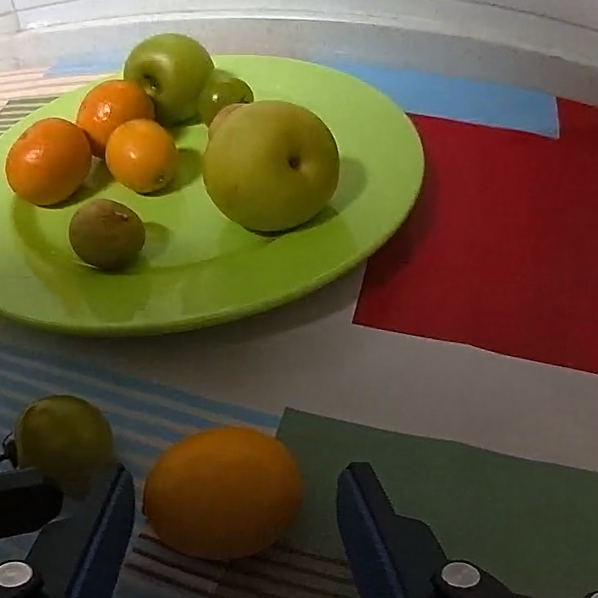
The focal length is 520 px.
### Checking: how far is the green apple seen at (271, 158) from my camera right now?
0.165 m

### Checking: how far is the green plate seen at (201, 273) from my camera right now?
0.177 m

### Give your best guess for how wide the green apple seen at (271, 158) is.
0.049 m

